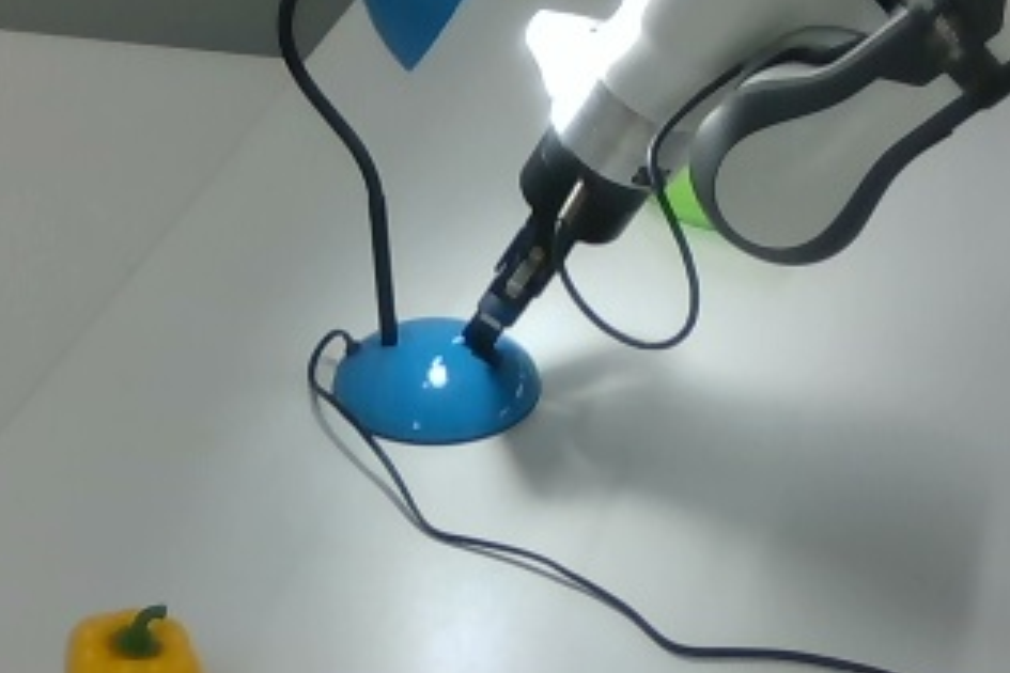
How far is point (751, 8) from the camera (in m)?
1.05
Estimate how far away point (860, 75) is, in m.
0.98
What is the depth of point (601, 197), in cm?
116.2
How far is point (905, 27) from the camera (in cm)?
96.1
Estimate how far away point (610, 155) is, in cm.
113.4
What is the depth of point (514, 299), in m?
1.20
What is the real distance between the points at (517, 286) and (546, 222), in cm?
4.3
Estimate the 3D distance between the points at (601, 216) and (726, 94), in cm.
10.8
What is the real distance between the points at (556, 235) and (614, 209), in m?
0.04
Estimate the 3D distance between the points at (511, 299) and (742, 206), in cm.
20.8
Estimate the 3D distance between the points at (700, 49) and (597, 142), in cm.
8.6
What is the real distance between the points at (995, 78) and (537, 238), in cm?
31.5
